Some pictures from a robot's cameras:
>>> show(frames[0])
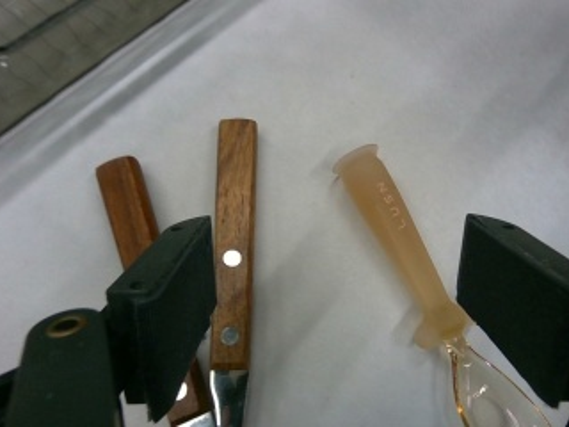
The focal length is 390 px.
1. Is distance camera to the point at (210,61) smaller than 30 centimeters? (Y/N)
Y
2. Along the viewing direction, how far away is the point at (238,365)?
12.7 centimeters
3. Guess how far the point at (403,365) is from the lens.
14.1 centimeters
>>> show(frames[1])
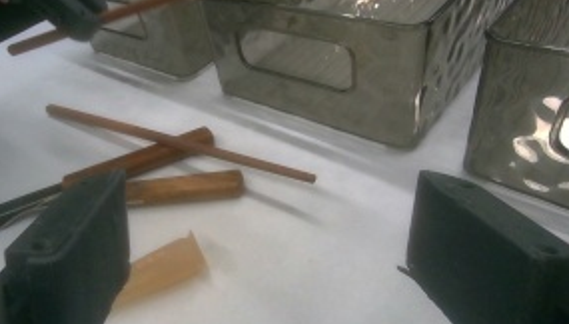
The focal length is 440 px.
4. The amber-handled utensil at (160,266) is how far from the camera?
20.1 centimeters
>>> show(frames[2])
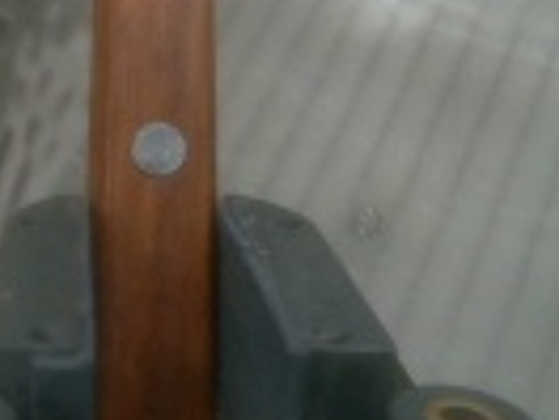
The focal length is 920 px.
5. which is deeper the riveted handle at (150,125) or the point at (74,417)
the riveted handle at (150,125)
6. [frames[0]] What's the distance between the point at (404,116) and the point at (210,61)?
9.6 centimeters
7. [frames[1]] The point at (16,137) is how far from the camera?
32.0 centimeters
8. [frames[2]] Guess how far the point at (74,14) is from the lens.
20.3 centimeters
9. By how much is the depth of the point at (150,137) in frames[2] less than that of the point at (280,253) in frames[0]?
6.5 centimeters
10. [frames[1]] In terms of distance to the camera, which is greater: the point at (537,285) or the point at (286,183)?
the point at (286,183)
